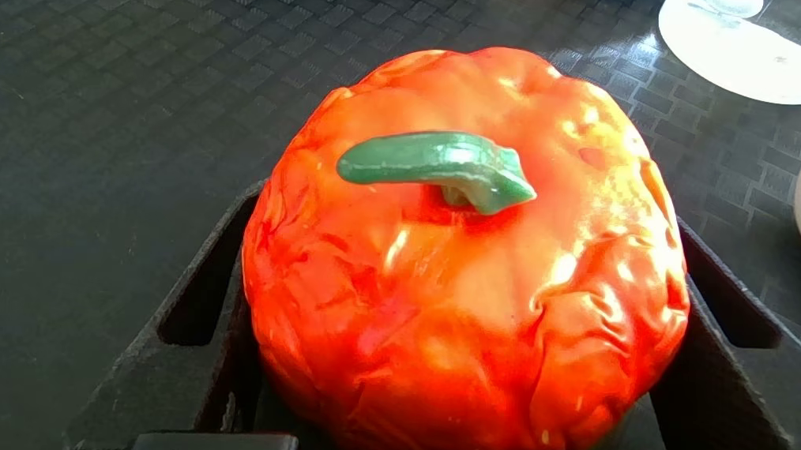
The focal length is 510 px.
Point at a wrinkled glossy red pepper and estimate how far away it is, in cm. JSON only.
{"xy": [468, 293], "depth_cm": 6.7}
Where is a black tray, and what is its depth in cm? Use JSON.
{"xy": [748, 418], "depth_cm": 6.8}
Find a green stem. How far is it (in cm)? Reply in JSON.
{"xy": [450, 159], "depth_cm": 6.6}
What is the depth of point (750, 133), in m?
0.16
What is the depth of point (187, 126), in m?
0.15
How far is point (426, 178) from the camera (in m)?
0.07
